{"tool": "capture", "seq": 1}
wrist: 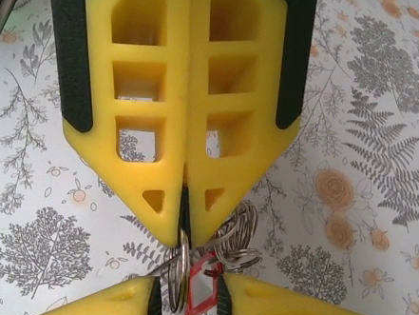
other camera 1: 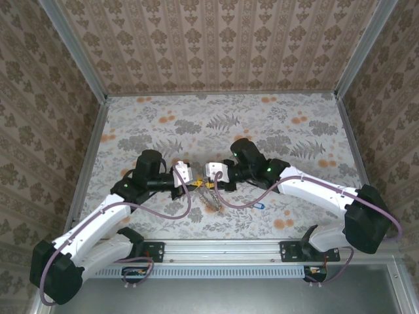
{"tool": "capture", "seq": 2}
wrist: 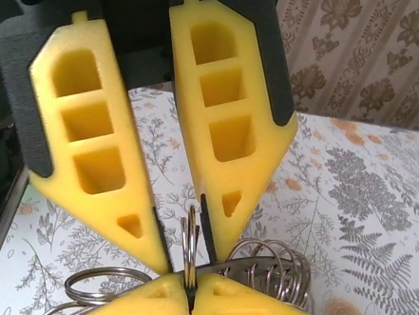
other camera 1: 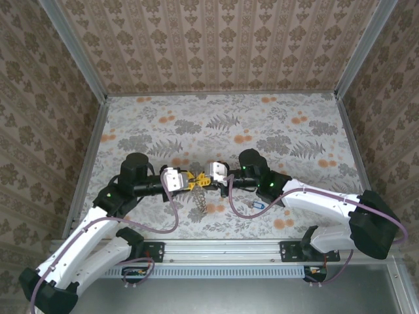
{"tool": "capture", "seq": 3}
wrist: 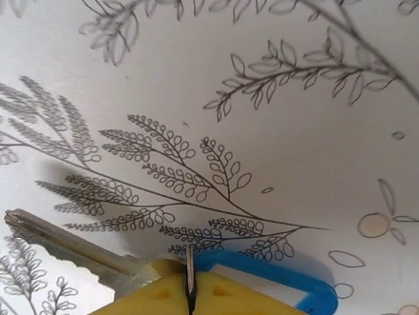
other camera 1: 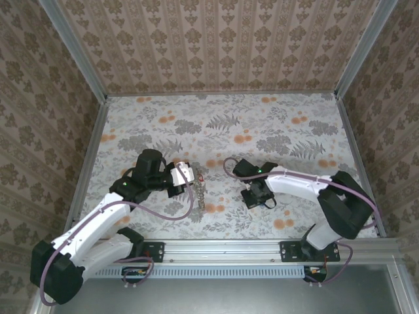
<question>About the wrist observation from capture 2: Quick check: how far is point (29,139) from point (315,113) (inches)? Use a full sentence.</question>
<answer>Point (315,113) lies at a distance from point (29,139) of about 27.7 inches.</answer>
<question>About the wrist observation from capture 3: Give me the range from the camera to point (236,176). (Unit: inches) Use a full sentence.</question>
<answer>In camera coordinates, point (236,176) has a depth of 3.7 inches.</answer>
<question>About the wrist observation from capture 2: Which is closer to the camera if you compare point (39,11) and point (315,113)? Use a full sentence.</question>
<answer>Measured from the camera, the closer of point (39,11) and point (315,113) is point (39,11).</answer>
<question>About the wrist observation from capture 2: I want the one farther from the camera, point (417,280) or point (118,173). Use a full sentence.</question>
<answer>Ranking point (417,280) and point (118,173) by depth, the farther comes out as point (417,280).</answer>
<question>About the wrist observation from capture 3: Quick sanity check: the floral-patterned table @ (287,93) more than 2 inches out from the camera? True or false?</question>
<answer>True.</answer>
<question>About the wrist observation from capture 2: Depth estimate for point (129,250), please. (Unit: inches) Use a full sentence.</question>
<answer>The estimated depth of point (129,250) from the camera is 3.4 inches.</answer>
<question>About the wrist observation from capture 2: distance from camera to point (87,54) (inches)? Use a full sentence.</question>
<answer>In camera coordinates, point (87,54) has a depth of 3.5 inches.</answer>
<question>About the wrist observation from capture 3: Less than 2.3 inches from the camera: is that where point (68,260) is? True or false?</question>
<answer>False.</answer>
